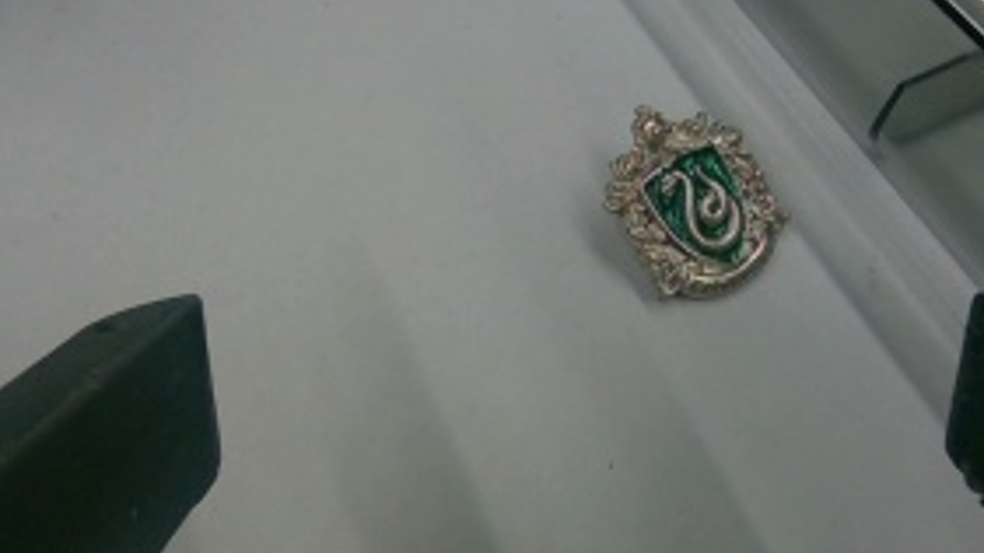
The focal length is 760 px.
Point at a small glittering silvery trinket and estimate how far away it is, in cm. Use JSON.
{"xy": [691, 201], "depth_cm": 15.0}
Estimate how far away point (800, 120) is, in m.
0.170
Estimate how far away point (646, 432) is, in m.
0.140
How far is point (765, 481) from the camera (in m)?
0.135
